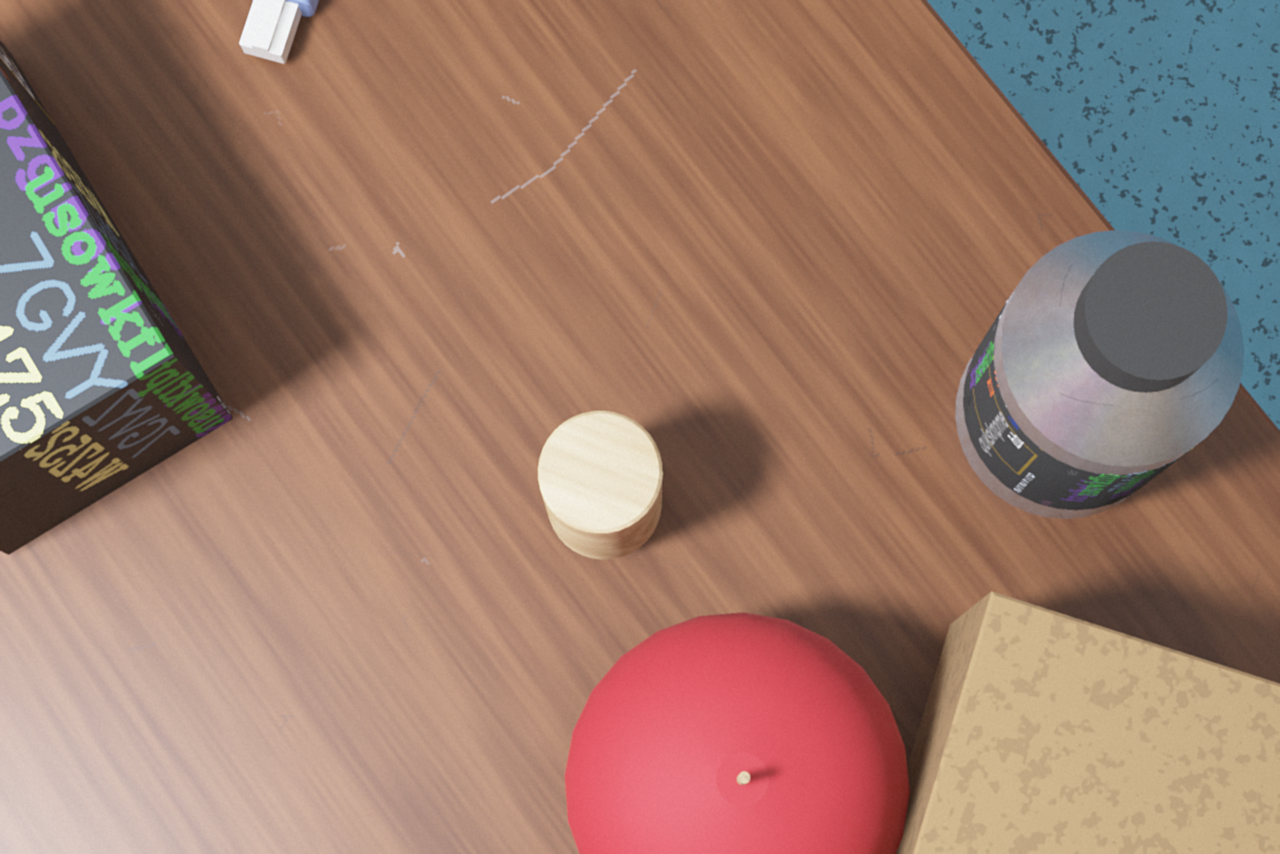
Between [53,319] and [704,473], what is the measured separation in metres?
0.169

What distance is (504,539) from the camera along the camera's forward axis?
575 mm

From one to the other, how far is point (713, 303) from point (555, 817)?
0.139 meters

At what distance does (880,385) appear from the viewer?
0.582 meters

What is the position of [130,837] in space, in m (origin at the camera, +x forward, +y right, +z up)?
(0.561, -0.128, -0.103)

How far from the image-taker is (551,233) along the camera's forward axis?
59.0 cm

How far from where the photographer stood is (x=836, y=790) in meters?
0.493

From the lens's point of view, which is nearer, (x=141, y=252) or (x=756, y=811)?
(x=756, y=811)

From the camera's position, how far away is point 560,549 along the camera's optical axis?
574mm

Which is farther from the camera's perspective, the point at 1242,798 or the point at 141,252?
the point at 141,252

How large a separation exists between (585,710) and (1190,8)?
3.523 feet

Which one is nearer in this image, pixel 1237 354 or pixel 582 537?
pixel 1237 354

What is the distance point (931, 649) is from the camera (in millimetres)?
569

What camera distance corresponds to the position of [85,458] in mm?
538

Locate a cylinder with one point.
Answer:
[601,484]

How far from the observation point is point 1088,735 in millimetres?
492

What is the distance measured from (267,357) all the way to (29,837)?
135 mm

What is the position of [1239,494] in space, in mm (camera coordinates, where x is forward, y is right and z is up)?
(576, 154, -17)
